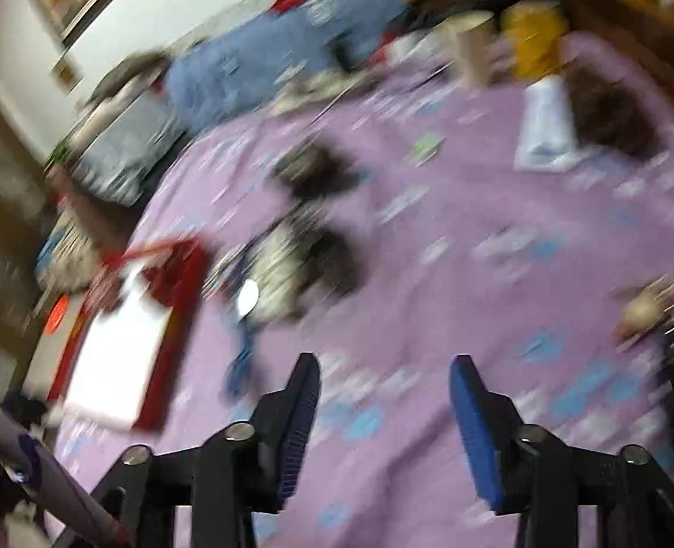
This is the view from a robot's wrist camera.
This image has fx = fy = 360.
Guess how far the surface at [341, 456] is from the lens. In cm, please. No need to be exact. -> 25 centimetres
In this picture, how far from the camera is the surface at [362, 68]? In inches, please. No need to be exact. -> 22 inches
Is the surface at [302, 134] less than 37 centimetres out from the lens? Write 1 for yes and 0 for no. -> 0
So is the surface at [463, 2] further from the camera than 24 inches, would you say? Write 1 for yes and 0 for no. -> 1
